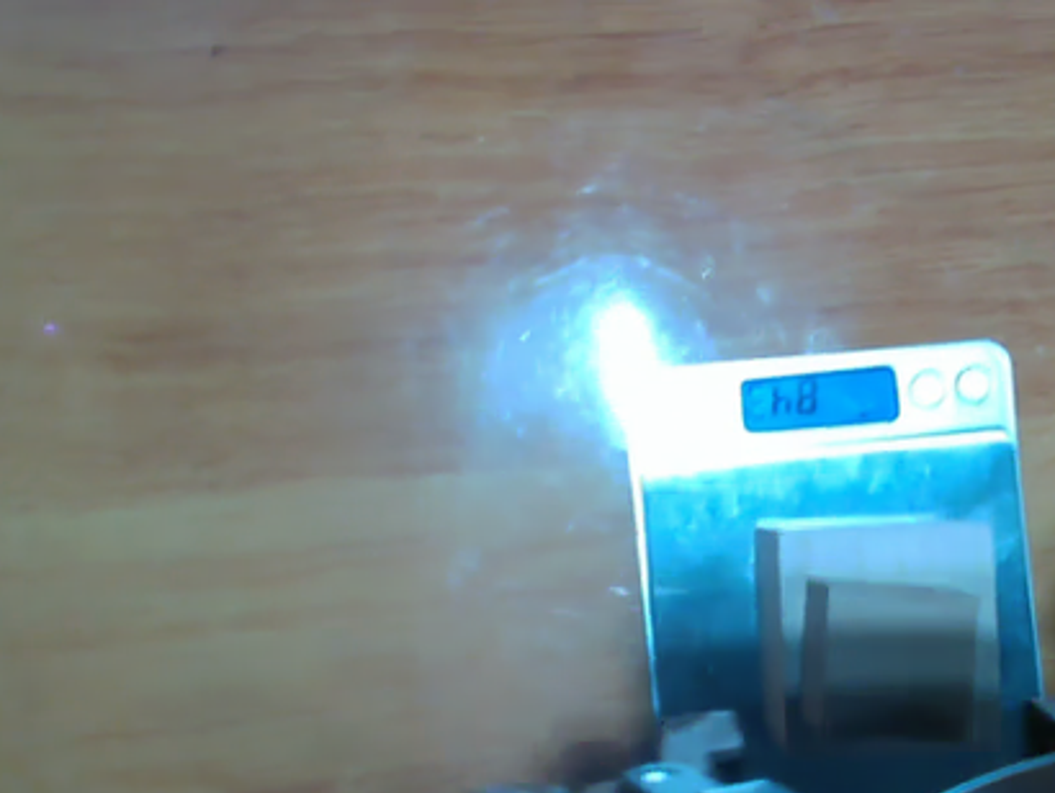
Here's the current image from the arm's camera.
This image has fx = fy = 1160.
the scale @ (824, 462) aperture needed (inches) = 4.1
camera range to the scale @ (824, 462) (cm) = 31.4
